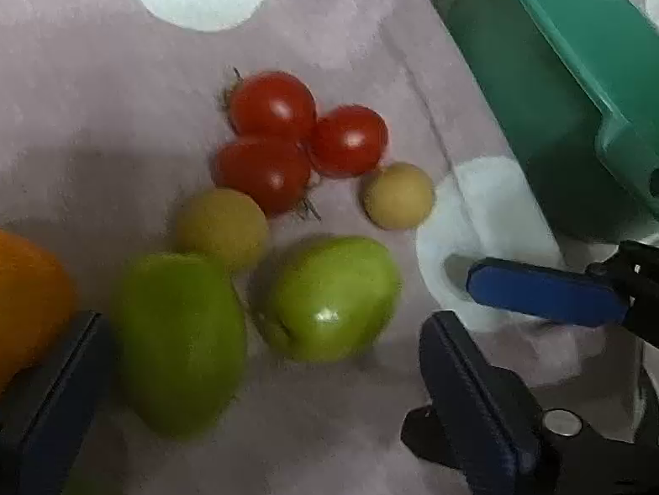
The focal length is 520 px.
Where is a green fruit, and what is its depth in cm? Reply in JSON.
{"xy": [179, 321], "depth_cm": 11.7}
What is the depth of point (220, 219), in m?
0.15
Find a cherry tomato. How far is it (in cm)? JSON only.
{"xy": [347, 146], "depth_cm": 18.6}
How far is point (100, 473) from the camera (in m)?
0.12
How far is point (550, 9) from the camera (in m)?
0.31
